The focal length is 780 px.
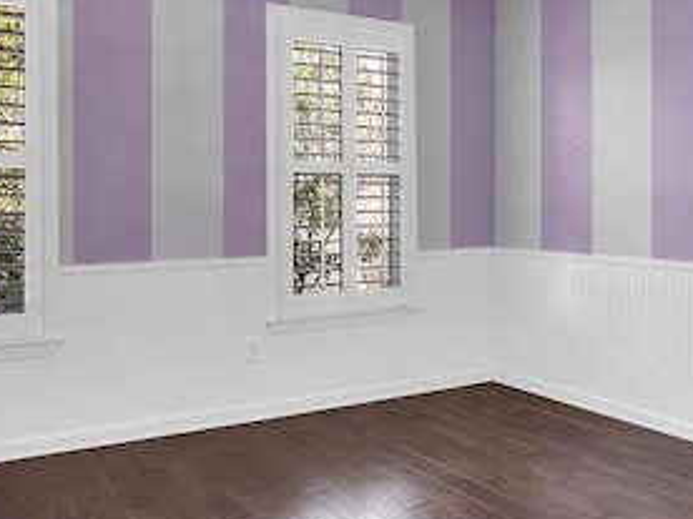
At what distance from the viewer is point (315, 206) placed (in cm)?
451

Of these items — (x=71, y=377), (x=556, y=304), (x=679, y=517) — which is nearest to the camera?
(x=679, y=517)

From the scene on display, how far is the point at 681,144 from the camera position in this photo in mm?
4103

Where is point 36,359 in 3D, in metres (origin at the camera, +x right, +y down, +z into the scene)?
(-1.48, 0.47, 3.71)

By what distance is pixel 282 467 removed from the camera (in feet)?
11.8

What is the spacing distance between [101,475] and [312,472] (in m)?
0.93

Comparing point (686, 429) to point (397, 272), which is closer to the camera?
point (686, 429)

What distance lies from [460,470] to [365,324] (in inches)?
52.9

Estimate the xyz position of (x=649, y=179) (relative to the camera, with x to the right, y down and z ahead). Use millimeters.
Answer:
(1650, -448, 4287)

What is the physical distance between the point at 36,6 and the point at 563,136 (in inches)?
121

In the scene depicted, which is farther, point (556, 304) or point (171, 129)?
point (556, 304)

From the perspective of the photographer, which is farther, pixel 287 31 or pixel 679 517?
pixel 287 31

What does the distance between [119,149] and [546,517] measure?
8.41 feet

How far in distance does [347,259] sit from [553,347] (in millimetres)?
1394

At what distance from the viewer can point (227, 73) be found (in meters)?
4.14

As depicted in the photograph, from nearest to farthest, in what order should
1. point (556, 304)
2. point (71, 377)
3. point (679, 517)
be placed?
point (679, 517) < point (71, 377) < point (556, 304)

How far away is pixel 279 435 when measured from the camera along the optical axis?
4088 mm

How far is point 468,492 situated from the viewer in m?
3.33

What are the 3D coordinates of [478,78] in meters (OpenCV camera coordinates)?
(0.88, -1.22, 5.16)

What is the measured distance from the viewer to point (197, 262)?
4126mm

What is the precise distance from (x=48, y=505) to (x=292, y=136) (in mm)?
2259

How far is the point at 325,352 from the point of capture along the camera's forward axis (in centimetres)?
461

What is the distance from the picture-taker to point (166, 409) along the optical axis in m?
4.09
